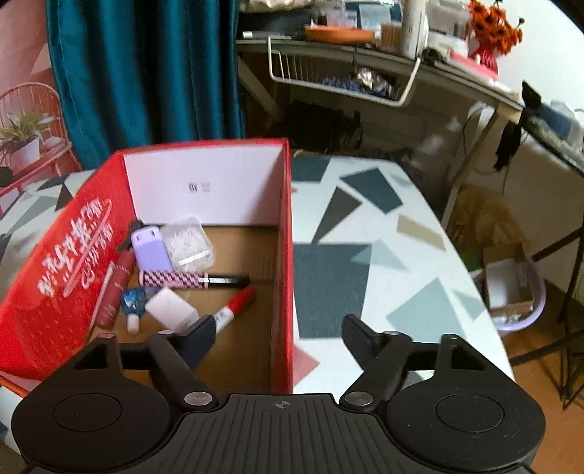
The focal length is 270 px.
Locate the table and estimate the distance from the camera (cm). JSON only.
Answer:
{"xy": [383, 262], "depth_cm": 34.1}

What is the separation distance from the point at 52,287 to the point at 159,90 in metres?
0.467

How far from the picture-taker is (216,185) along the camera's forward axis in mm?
323

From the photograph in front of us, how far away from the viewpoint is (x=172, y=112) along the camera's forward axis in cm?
49.3

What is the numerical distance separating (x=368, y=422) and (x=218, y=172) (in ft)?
1.022

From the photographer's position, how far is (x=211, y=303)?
0.285m

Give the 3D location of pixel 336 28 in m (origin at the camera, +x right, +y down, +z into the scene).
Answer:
(0.129, -0.542, 0.472)

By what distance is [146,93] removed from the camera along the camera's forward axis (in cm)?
44.9

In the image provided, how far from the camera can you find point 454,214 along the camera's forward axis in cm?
81.0

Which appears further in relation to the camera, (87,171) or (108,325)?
(87,171)

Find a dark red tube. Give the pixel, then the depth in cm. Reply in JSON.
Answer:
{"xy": [115, 292], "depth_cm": 26.5}

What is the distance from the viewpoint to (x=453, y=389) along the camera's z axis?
0.053m

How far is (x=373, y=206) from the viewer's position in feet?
1.396

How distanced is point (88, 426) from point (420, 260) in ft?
1.271

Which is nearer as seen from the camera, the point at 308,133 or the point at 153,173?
the point at 153,173

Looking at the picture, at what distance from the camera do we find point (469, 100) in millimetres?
707

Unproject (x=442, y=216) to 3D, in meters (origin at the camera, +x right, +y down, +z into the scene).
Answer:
(0.547, -0.135, 0.807)

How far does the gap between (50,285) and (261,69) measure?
33.34 inches

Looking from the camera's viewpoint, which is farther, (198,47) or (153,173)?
(198,47)
